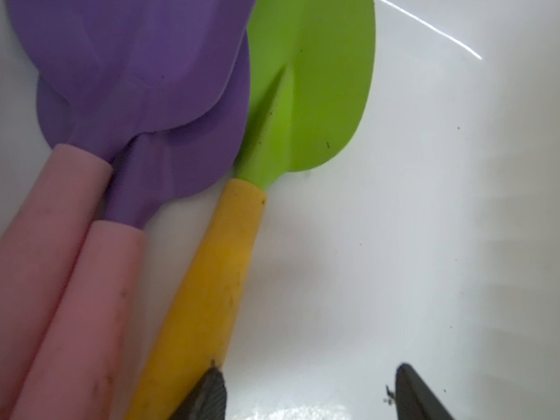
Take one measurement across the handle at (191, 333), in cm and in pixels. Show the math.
Physical span: about 2.1 cm
Edges: (164, 322), (227, 349)
Span in the image = sqrt((227 - 164)^2 + (349 - 322)^2) = 69 px
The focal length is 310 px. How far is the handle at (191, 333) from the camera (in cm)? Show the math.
Depth = focal length * physical span / span in the image = 310 * 2.1 / 69 = 9.4 cm
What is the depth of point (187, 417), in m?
0.073
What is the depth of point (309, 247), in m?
0.133
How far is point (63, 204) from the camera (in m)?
0.092
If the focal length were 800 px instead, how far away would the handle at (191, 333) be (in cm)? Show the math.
Depth = focal length * physical span / span in the image = 800 * 2.1 / 69 = 24.3 cm
